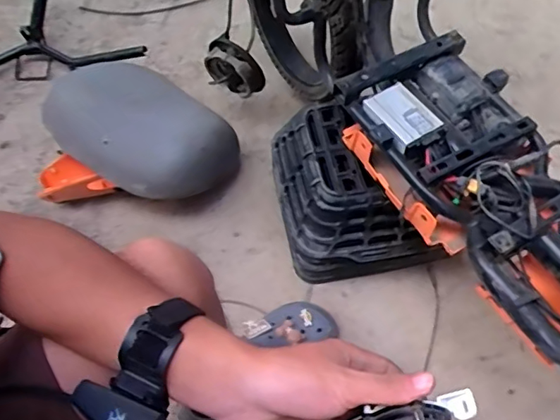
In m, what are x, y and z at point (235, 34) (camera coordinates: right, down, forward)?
(-0.101, -0.401, 1.170)

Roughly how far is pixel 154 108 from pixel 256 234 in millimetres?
284

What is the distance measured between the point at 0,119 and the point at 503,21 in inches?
45.13

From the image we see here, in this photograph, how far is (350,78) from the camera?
72.2cm

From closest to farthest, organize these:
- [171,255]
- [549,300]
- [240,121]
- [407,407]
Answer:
[407,407], [171,255], [549,300], [240,121]

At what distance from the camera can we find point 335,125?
2.621 feet

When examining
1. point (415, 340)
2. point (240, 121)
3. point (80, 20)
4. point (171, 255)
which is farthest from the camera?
point (80, 20)

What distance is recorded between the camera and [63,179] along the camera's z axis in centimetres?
88.4

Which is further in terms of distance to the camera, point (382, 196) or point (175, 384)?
point (382, 196)

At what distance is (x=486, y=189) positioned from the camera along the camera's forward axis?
0.64 meters

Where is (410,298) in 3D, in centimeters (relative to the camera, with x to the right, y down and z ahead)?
(22.7, 15.4, 88.8)

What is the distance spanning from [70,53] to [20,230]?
0.88 m

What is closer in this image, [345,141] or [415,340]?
[345,141]

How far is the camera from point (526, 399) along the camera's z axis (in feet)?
2.66

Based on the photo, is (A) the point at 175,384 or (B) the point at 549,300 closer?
(A) the point at 175,384

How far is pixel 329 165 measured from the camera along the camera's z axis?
769 millimetres

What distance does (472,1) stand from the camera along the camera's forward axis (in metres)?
1.23

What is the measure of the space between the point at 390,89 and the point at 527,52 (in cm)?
63.8

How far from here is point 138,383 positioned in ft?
1.14

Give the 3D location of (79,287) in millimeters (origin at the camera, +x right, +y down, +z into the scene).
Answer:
(-138, 53, 352)

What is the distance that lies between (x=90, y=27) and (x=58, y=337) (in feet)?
3.16

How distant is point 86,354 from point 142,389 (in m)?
0.05

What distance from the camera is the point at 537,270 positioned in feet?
2.23
